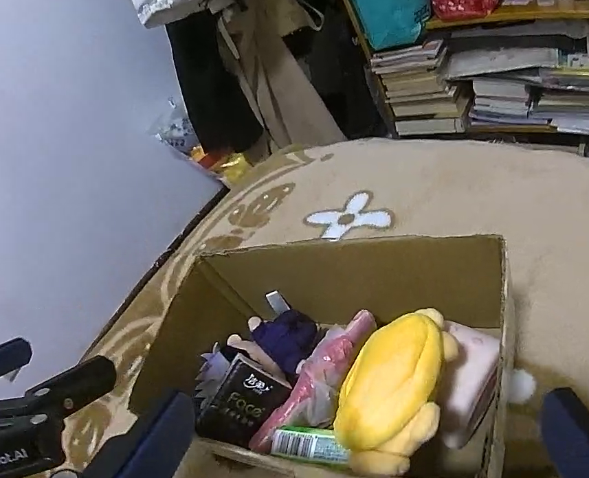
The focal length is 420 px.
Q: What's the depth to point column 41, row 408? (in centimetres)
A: 15.3 cm
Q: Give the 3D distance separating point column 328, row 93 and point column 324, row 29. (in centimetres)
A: 20.1 cm
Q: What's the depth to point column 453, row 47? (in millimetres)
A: 998 mm
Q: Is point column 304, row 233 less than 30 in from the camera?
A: yes
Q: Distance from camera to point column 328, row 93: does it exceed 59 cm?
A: yes
